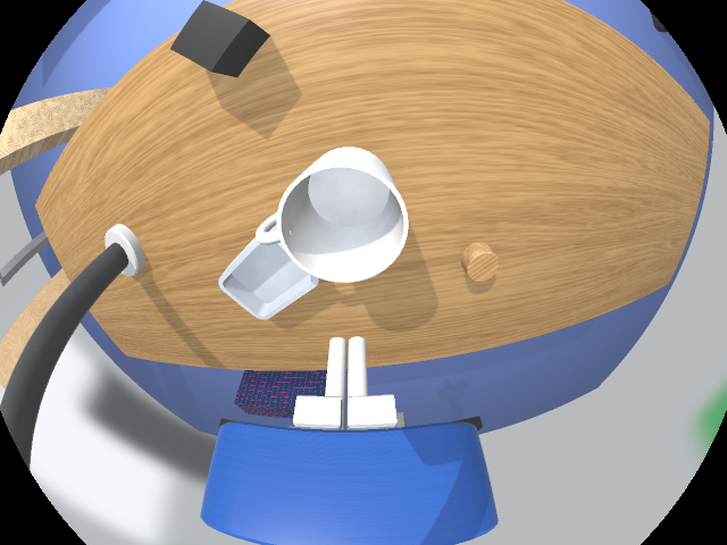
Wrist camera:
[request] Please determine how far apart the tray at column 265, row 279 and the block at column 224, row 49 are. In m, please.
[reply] 0.259 m
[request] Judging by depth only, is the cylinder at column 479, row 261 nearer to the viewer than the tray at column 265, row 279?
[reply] yes
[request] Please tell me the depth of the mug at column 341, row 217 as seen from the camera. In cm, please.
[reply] 24.3 cm
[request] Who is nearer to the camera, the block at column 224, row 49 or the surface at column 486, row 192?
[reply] the block at column 224, row 49
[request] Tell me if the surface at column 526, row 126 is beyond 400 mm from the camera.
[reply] no
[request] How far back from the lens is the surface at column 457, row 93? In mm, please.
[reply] 171 mm
